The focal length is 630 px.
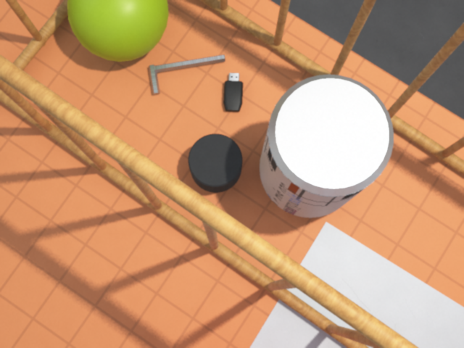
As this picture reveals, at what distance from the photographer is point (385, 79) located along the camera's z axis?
0.491 metres

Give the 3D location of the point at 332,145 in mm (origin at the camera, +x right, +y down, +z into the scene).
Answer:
(58, -17, 367)

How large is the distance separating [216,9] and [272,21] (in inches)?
1.80

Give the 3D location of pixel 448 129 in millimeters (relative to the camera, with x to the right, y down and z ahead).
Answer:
(166, -34, 484)

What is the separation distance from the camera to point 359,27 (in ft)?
1.252

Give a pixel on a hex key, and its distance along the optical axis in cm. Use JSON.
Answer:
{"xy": [179, 65], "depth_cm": 48.5}

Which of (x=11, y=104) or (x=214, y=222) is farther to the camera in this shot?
(x=11, y=104)

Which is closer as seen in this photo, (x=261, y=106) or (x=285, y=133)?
(x=285, y=133)

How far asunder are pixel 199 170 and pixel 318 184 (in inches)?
4.40

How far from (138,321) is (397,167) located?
0.223 metres

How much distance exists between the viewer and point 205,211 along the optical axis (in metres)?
0.267

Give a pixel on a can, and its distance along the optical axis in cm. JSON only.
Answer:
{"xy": [324, 145], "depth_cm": 36.7}

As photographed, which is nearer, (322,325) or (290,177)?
(290,177)

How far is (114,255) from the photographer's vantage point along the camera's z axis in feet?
1.520

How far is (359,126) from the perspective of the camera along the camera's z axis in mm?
369

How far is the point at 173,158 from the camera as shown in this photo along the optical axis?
0.478 meters

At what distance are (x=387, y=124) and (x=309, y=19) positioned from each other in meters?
0.862

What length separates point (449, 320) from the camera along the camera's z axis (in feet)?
1.495

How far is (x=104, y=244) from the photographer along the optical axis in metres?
0.465
